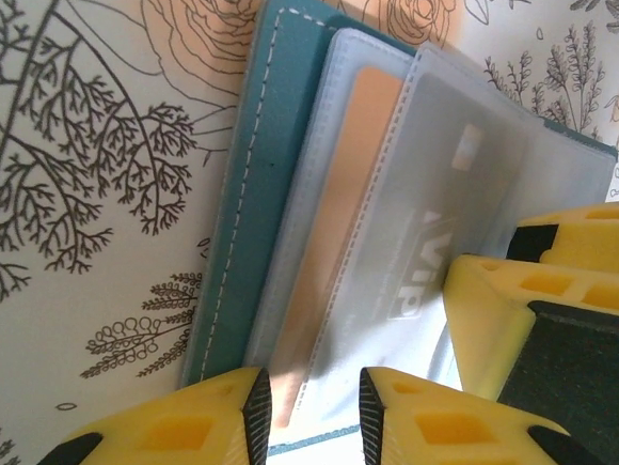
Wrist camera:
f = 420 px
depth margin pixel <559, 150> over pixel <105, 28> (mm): 72
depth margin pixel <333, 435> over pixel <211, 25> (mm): 51
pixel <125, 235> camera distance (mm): 73
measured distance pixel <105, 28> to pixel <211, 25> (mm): 17
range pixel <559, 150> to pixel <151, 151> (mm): 126
